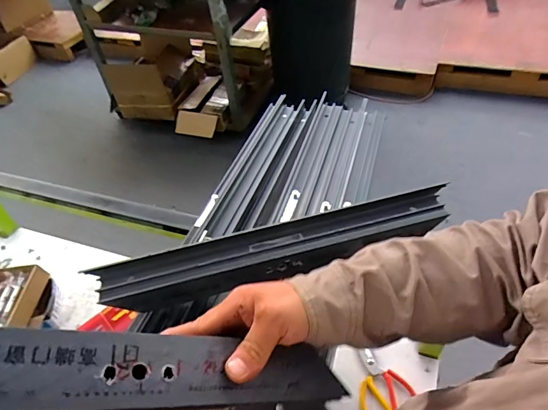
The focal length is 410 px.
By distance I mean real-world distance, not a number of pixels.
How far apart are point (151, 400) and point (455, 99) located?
256.2 cm

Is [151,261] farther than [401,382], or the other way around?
[401,382]

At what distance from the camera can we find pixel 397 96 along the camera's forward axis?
262.8 centimetres

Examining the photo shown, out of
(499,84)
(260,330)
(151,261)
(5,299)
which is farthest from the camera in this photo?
(499,84)

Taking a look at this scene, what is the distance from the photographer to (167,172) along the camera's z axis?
2.320m

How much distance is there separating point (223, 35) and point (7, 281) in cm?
136.2

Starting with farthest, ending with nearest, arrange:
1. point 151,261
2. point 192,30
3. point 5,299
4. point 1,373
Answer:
point 192,30 → point 5,299 → point 151,261 → point 1,373

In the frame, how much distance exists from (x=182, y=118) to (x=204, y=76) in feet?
1.183

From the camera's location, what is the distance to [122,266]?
1.951 ft

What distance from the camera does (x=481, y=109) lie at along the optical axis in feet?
7.571

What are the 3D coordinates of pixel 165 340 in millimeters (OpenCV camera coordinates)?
(-84, 105, 318)

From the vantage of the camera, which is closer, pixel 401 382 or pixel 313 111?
pixel 401 382

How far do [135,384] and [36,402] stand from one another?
2.44 inches

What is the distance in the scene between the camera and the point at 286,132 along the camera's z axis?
3.369ft

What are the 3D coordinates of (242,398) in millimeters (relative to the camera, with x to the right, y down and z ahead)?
(-26, 159, 335)

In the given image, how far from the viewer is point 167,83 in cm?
213.9

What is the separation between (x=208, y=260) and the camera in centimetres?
60.5

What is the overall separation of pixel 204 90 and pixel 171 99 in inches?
8.91

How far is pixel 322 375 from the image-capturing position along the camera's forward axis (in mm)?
388

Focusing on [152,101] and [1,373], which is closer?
[1,373]

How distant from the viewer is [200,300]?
2.039ft

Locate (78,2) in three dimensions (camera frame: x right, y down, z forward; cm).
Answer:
(-94.3, -97.6, 196.6)

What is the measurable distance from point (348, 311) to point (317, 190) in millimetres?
763
